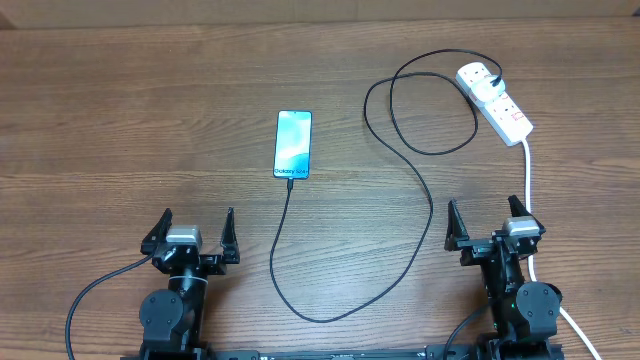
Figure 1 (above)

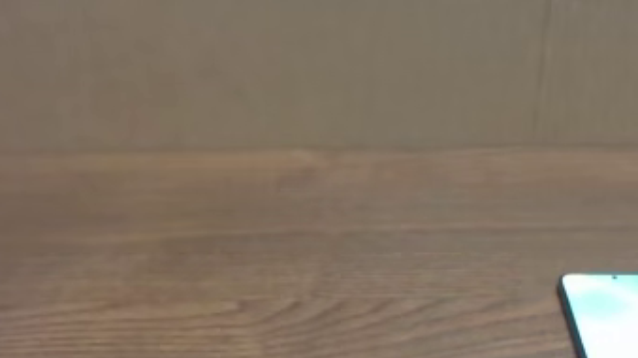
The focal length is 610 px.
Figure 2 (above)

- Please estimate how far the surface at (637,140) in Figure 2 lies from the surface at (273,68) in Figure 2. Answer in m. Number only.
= 0.372
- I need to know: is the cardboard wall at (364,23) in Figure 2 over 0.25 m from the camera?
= Yes
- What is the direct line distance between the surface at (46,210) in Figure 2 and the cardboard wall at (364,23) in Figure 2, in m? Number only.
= 0.320
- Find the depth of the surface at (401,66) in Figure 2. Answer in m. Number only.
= 0.591
